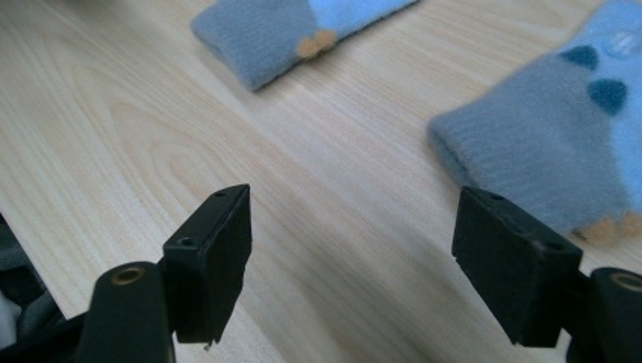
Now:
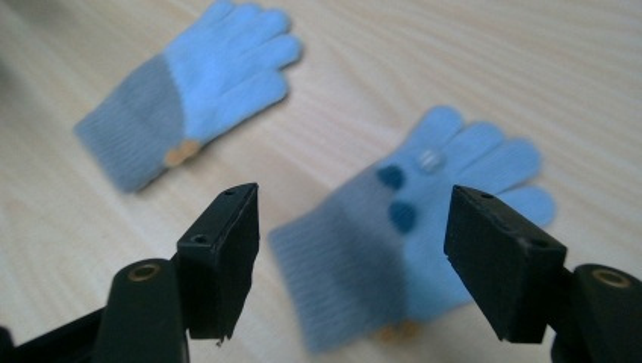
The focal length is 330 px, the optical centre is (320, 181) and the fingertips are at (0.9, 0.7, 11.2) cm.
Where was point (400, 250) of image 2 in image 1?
[607, 133]
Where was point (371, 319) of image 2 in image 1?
[585, 209]
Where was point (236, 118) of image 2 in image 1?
[372, 15]
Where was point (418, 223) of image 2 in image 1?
[625, 105]
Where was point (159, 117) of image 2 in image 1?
[287, 10]
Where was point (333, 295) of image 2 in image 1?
[534, 179]
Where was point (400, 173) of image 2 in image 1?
[594, 52]
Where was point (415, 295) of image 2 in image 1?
[635, 185]
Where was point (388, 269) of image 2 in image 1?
[595, 154]
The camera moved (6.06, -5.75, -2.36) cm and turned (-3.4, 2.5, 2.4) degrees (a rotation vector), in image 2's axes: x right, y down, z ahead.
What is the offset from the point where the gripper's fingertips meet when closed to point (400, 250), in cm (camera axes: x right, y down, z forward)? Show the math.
In image 1: (607, 133)
Lens distortion: small
Corrected for the turn = (607, 133) rotated by (3.4, -2.5, -2.4) degrees = (583, 103)
Shift in x = 583 - 400 = 183 px
Pixels from centre = 583 - 320 = 263 px
Depth = (focal length * move right - pixels from centre * move ahead) / shift = (330 * 6.06 - 263 * (-2.36)) / 183 = (1999.8 - (-620.68)) / 183 = 2620.48 / 183 = 14.3 cm
Right of the camera = (x - centre x) * depth / focal length = (400 - 320) * 14.3 / 330 = 3.5 cm
Down from the camera = (y - centre y) * depth / focal length = (250 - 181) * 14.3 / 330 = 3.0 cm
Offset = (right, down, depth) - fingertips = (3.5, 3.0, 14.3) - (0.9, 0.7, 11.2) = (2.6, 2.3, 3.1) cm
Would closing now pinch that exact spot? no
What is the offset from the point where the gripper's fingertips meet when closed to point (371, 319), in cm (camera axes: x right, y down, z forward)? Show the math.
In image 1: (585, 209)
Lens distortion: small
Corrected for the turn = (585, 209) rotated by (3.4, -2.5, -2.4) degrees = (562, 178)
Shift in x = 562 - 371 = 191 px
Pixels from centre = 562 - 320 = 242 px
Depth = (focal length * move right - pixels from centre * move ahead) / shift = (330 * 6.06 - 242 * (-2.36)) / 191 = (1999.8 - (-571.12)) / 191 = 2570.92 / 191 = 13.5 cm
Right of the camera = (x - centre x) * depth / focal length = (371 - 320) * 13.5 / 330 = 2.1 cm
Down from the camera = (y - centre y) * depth / focal length = (319 - 181) * 13.5 / 330 = 5.6 cm
Offset = (right, down, depth) - fingertips = (2.1, 5.6, 13.5) - (0.9, 0.7, 11.2) = (1.2, 4.9, 2.3) cm
Would closing now pinch that exact spot? no
